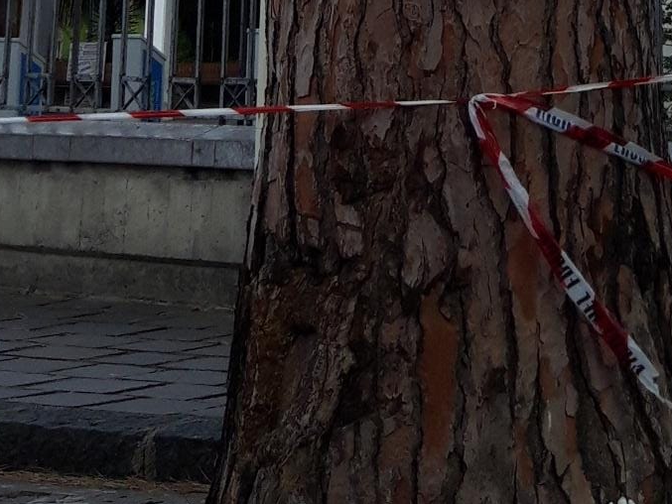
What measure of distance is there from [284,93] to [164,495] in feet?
6.02

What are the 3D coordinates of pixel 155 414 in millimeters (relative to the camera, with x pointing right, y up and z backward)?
(-633, -572, -5444)

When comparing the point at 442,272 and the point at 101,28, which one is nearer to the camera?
the point at 442,272

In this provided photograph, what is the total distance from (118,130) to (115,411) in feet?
10.5

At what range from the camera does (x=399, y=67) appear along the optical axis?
11.0ft

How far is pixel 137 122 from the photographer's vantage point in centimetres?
850

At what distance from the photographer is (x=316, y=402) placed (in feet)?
11.1

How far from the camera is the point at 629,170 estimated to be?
3.44 meters

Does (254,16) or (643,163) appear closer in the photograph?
(643,163)

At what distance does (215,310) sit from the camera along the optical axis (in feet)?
26.9

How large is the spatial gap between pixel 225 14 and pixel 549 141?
4.92m

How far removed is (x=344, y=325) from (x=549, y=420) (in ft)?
1.62

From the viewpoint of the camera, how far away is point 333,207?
3.39m

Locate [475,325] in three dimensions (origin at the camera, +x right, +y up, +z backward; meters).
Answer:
(0.30, -0.16, -3.30)

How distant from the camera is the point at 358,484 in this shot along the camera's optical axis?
3.31 metres

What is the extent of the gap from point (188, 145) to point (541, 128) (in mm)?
4990

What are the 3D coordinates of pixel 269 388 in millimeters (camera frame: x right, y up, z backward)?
(-148, -306, -3447)

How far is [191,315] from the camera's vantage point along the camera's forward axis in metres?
8.11

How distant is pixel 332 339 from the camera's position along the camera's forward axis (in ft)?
11.0

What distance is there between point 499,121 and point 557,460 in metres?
0.75

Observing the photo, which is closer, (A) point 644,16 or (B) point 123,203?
(A) point 644,16
